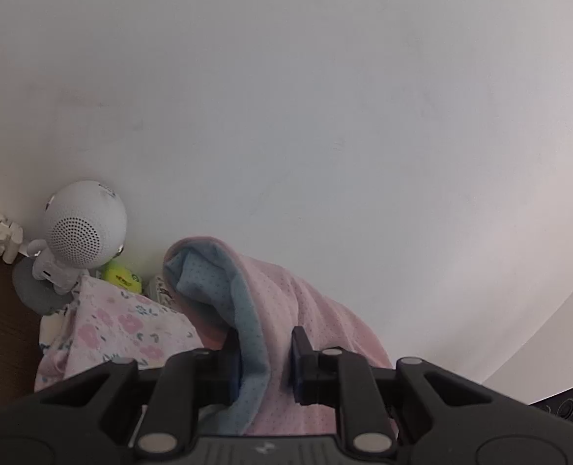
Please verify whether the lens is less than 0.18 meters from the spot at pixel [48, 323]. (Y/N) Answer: N
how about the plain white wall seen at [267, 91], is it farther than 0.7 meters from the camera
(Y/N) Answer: N
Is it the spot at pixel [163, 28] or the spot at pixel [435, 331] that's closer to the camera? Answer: It's the spot at pixel [163, 28].
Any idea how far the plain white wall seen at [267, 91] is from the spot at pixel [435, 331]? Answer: Looks like 0.634 meters.
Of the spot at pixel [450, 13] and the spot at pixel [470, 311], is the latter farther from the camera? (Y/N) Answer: Y
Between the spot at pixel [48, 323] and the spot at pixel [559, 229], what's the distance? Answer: Estimated: 0.992 meters.
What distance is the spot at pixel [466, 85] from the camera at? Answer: It's 0.424 meters away.
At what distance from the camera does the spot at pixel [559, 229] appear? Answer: Approximately 0.718 meters.
